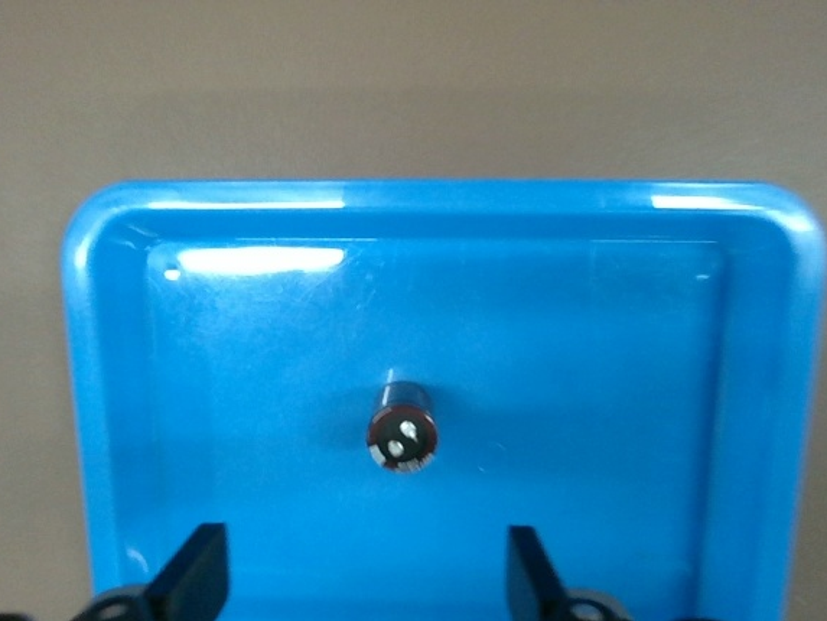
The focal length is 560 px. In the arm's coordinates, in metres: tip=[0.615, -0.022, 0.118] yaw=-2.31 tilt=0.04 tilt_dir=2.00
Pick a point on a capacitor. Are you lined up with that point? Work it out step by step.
Capacitor: pixel (403, 431)
Spot straight below the gripper: (385, 444)
Error right in the picture ≈ 0.010 m
Error up in the picture ≈ 0.021 m
Picture right, in the arm's axes = (cos(yaw), sin(yaw)) = (cos(-2.31), sin(-2.31)) = (-0.674, -0.739)
Picture up, in the arm's axes = (-sin(yaw), cos(yaw)) = (0.739, -0.674)
Move = error right · picture right + error up · picture up = 0.010 · (-0.674, -0.739) + 0.021 · (0.739, -0.674) = (0.009, -0.022) m
Target = tip + move = (0.615, -0.022) + (0.009, -0.022) = (0.624, -0.044) m
Distance to move = √(0.009² + (-0.022)²) = 0.024 m
Lined up (within 0.02 m)? 0.024 ≥ 0.02, so no
